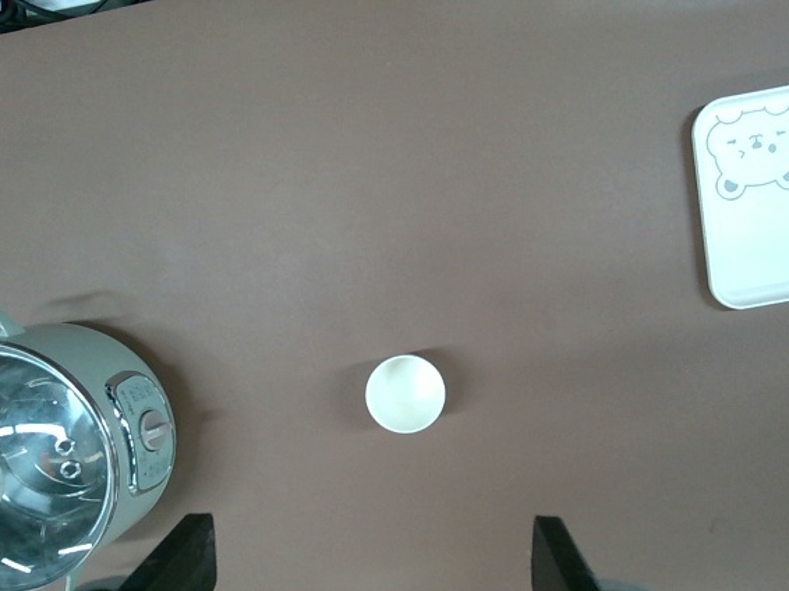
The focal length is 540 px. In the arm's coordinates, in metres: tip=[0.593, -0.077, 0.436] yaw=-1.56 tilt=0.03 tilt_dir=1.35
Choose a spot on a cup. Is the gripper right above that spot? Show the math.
Cup: pixel (404, 389)
Going straight down, the gripper lands at: (409, 369)
Error right in the image ≈ -0.005 m
Error up in the image ≈ -0.022 m
Image right, in the arm's axes = (cos(yaw), sin(yaw)) = (cos(-1.56), sin(-1.56)) = (0.011, -1.000)
Image up, in the arm's axes = (-sin(yaw), cos(yaw)) = (1.000, 0.011)
Move = error right × image right + error up × image up = -0.005 × (0.011, -1.000) + (-0.022) × (1.000, 0.011) = (-0.022, 0.005) m
Goal = tip + move = (0.593, -0.077) + (-0.022, 0.005) = (0.571, -0.072) m
Distance to move = √((-0.022)² + 0.005²) = 0.023 m
Lined up (within 0.02 m)? 0.023 ≥ 0.02, so no
